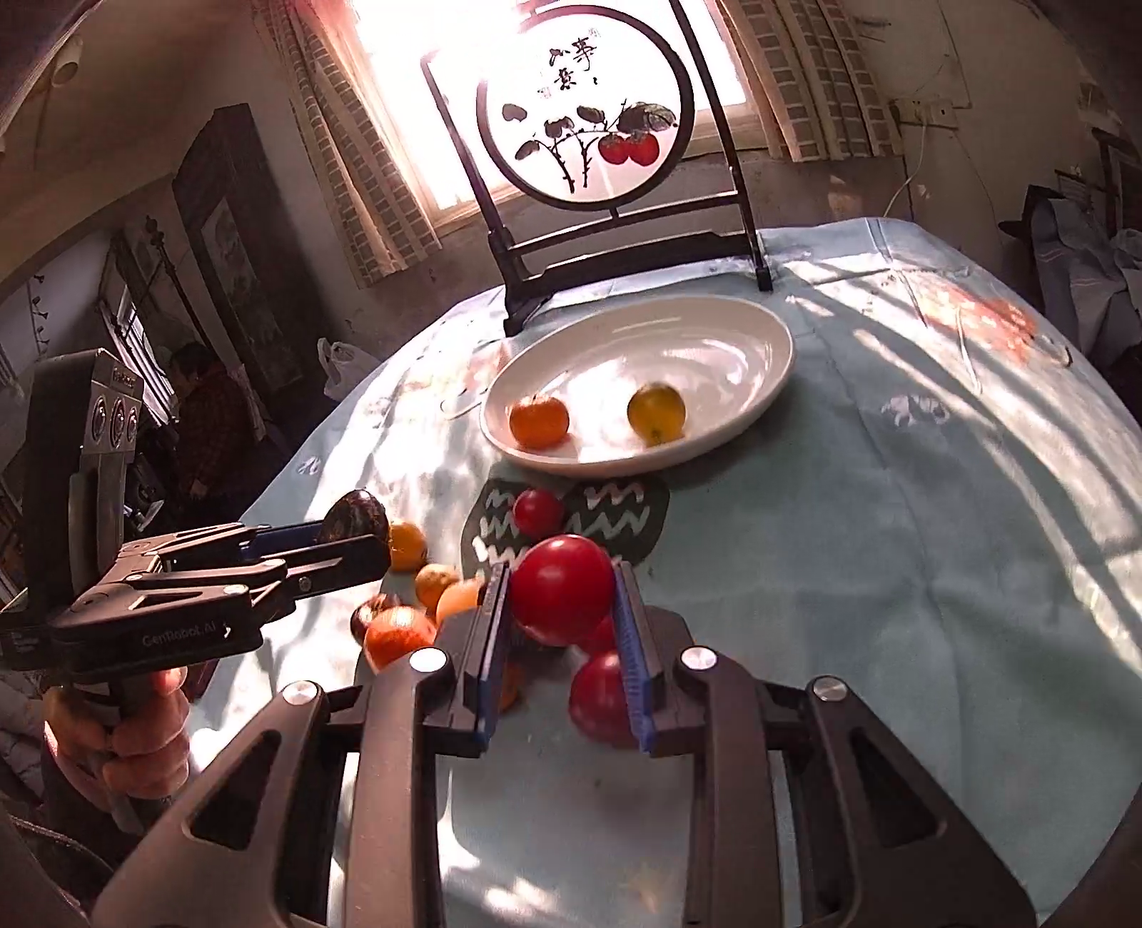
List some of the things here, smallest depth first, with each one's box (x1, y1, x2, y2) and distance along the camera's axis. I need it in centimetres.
- yellow round fruit: [414, 564, 462, 616], 24.7 cm
- yellow round fruit: [627, 382, 686, 446], 27.1 cm
- yellow round fruit: [389, 522, 427, 573], 28.3 cm
- white oval plate: [480, 295, 795, 478], 34.1 cm
- dark wooden cabinet: [173, 104, 331, 444], 119.5 cm
- white plastic bag: [317, 338, 380, 401], 121.0 cm

